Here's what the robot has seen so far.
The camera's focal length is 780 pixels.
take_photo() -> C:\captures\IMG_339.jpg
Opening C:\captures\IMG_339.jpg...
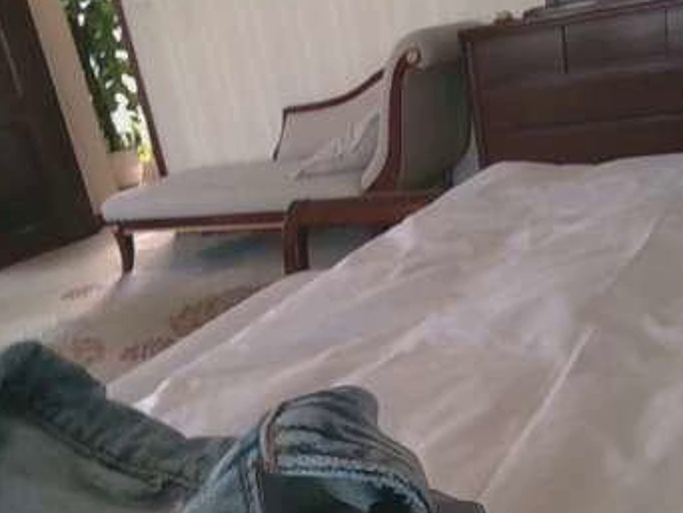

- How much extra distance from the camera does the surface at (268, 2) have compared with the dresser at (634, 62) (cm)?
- 129 cm
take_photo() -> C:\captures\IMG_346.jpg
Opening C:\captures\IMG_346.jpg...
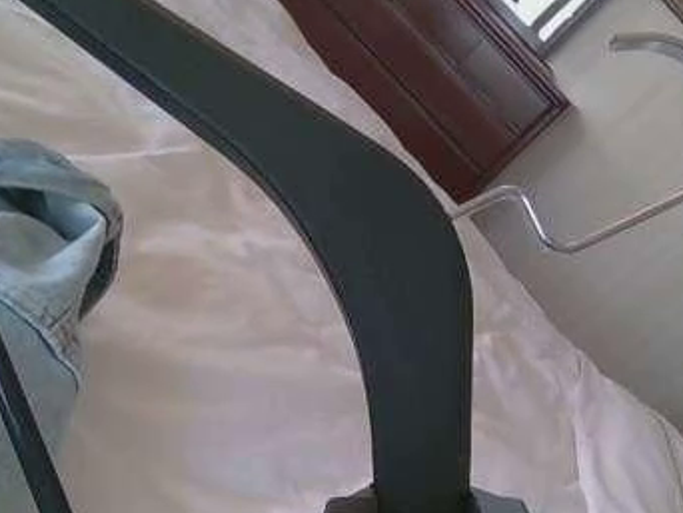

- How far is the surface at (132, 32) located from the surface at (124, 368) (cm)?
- 37 cm
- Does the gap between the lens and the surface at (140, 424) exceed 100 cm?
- no
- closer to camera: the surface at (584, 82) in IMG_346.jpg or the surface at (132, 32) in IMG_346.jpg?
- the surface at (132, 32) in IMG_346.jpg
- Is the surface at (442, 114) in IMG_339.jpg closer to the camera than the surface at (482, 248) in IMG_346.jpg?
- no
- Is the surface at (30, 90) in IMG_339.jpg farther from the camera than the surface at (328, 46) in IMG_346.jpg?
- yes
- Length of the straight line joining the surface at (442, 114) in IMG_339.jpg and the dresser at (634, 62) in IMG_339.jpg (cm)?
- 85 cm
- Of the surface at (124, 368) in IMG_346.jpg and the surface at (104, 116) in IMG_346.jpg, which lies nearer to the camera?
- the surface at (124, 368) in IMG_346.jpg
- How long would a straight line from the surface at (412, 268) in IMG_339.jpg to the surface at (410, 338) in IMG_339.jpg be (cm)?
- 24 cm
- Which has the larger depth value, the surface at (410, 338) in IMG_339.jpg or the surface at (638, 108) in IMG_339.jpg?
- the surface at (638, 108) in IMG_339.jpg
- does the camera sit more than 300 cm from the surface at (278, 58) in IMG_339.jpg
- yes
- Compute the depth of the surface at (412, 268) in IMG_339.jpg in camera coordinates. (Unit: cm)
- 106 cm
